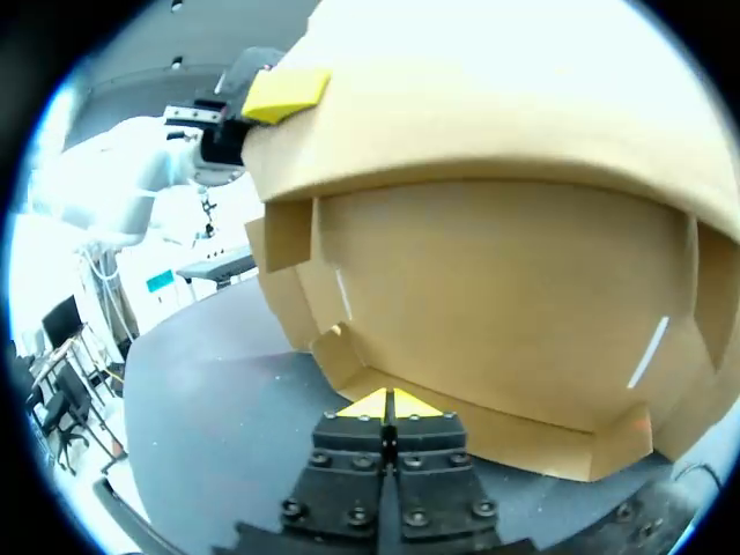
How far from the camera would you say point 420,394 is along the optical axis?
0.164 meters

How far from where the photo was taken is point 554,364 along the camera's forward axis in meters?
0.096

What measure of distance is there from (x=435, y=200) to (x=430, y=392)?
0.129 metres

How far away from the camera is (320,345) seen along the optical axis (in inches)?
6.82

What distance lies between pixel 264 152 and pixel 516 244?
0.132 meters

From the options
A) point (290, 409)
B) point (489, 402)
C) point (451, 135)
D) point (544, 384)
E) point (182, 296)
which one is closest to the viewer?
point (451, 135)

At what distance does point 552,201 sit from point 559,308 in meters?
0.044

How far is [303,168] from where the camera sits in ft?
0.281

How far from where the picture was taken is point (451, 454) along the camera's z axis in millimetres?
64

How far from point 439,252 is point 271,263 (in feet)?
0.329

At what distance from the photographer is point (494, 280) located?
99mm

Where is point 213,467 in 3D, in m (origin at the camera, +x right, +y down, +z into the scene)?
(-0.120, 0.118, 0.103)

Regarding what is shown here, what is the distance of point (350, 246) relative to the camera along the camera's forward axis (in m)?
0.145

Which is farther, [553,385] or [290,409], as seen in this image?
[290,409]

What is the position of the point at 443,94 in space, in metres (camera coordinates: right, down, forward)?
(0.015, -0.056, 0.048)

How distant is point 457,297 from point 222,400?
0.214 metres

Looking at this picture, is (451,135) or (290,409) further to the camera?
(290,409)

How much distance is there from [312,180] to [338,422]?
0.305ft

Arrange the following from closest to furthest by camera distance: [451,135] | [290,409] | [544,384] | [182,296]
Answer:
[451,135] < [544,384] < [290,409] < [182,296]

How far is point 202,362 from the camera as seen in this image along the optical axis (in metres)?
0.227

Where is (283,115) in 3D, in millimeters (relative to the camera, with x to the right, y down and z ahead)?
(-48, -85, 82)

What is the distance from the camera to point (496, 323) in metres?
0.108

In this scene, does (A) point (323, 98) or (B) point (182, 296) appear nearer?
(A) point (323, 98)
